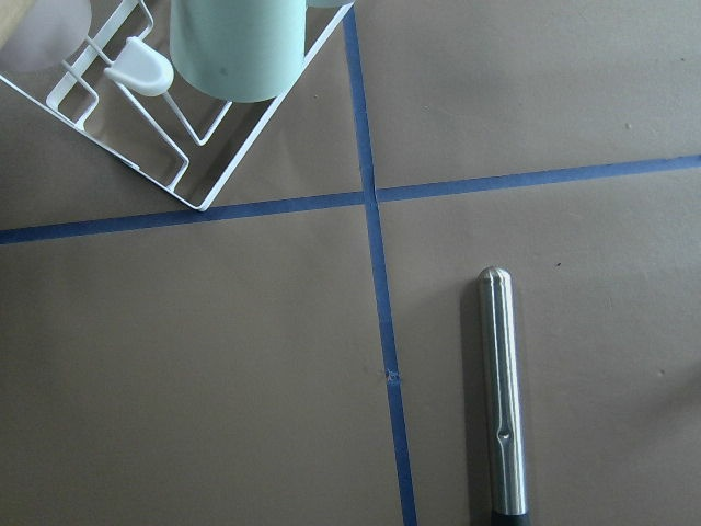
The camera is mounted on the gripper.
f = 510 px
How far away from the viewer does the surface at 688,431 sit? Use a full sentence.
The scene depth at the surface at 688,431 is 39 centimetres.
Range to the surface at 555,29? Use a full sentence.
Relative to the camera, the surface at 555,29 sits at a depth of 39 centimetres.
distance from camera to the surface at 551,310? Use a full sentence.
The picture puts the surface at 551,310 at a depth of 38 centimetres.
